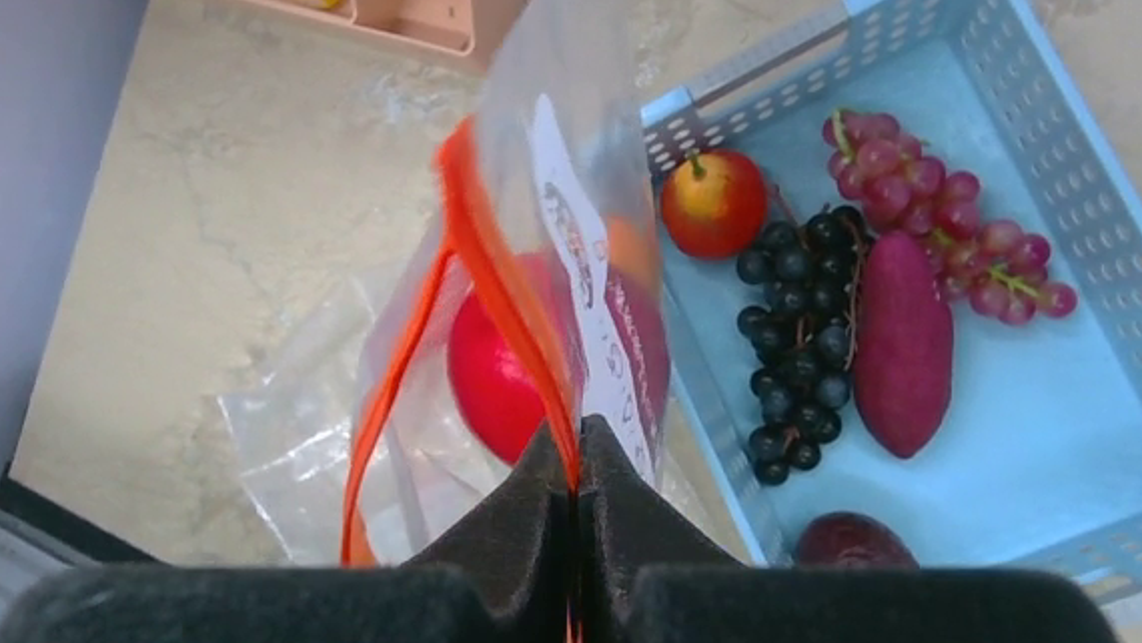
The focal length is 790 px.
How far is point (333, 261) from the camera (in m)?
0.522
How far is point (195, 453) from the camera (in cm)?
55.1
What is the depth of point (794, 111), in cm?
43.1
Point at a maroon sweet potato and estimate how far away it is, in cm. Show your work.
Pixel: (902, 365)
Opposite edges: (903, 235), (903, 457)
Apparent size = 457 − 235 = 222 px
Physical size ≈ 11.2 cm
Distance = focal length × physical size / apparent size = 790 × 11.2 / 222 = 39.9 cm
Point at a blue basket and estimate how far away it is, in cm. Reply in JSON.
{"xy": [1062, 465], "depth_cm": 40.0}
